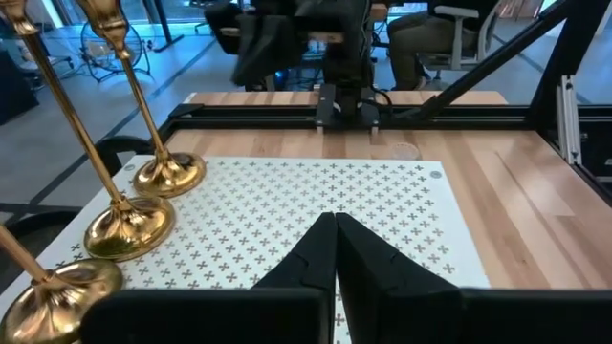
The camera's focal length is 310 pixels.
The z-distance from the camera to pixel (x=401, y=100) is 72.9 cm.
The z-distance from the camera to pixel (x=487, y=182) is 50.6 cm.
The z-distance from the camera to pixel (x=205, y=86) is 311.9 cm.
The z-distance from the camera to pixel (x=250, y=79) is 32.3 cm.
The z-distance from the camera to pixel (x=519, y=97) is 255.0 cm.
